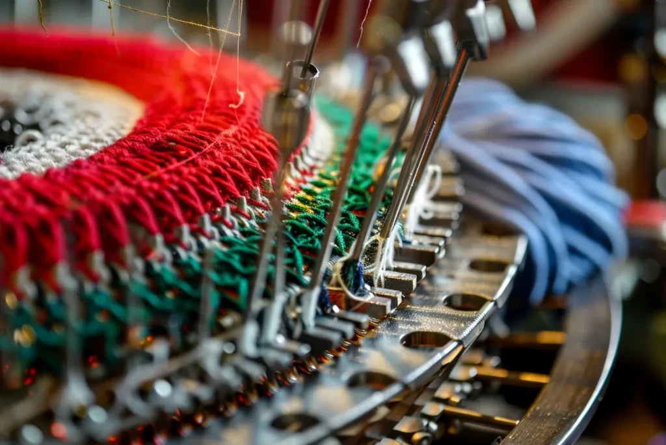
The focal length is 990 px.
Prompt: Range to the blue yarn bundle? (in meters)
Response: roughly 0.337m

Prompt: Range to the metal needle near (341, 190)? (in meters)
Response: roughly 0.231m

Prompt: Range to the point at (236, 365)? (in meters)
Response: roughly 0.232m

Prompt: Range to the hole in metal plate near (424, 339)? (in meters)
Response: roughly 0.250m

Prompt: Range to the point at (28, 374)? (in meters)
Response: roughly 0.222m

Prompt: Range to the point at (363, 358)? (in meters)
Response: roughly 0.240m

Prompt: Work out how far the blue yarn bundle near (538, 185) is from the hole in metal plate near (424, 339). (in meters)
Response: roughly 0.108m

